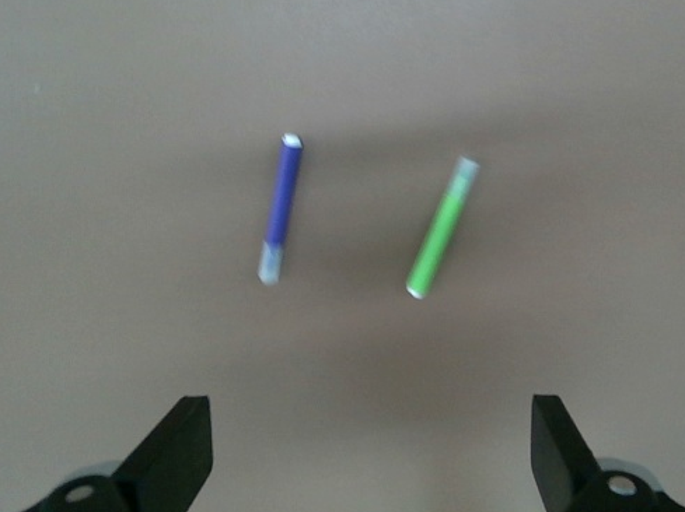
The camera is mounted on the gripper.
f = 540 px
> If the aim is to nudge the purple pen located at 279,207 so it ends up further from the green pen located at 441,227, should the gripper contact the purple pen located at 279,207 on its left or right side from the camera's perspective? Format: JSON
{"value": "right"}
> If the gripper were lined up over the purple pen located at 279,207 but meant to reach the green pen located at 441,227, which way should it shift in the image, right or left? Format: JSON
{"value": "right"}
